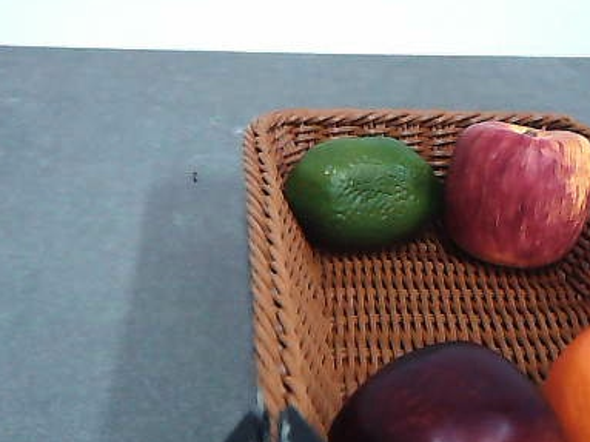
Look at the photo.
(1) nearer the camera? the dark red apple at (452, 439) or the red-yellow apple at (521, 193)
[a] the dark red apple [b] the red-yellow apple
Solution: a
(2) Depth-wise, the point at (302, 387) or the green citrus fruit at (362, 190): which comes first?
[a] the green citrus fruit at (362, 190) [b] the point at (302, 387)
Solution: b
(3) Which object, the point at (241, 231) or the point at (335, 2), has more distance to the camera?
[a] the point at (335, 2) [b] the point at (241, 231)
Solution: a
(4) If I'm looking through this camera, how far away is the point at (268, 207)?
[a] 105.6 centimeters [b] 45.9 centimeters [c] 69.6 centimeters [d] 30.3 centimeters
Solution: d
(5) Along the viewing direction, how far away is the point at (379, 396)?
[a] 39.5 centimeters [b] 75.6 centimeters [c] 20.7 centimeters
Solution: c
